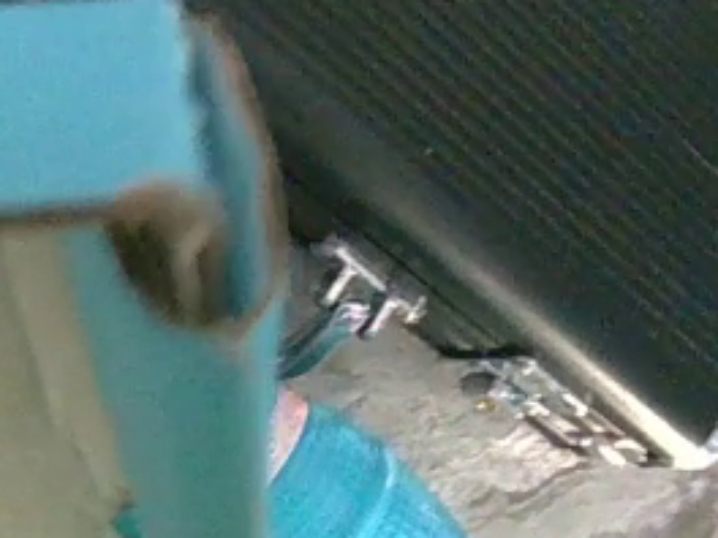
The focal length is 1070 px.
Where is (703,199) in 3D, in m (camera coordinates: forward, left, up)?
(0.297, -0.090, 0.018)

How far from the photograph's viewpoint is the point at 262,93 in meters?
0.234

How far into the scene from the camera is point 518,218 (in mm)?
265

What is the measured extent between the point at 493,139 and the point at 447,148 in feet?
0.045

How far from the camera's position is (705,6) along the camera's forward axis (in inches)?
11.95

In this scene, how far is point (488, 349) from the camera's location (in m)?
0.288

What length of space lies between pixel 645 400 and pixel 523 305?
0.044 metres

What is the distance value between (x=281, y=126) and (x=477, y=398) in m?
0.105

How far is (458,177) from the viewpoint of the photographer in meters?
0.257

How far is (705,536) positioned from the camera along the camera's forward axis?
0.377 metres

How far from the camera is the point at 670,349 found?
28.7 cm

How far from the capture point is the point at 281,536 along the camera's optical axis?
25.3 cm

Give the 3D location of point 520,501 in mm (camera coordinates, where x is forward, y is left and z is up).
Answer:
(338, -49, -72)

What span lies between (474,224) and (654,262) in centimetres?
5.5

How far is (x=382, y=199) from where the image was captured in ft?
0.823

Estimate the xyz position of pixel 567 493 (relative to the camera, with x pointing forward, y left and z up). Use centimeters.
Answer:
(34.8, -6.5, -7.1)
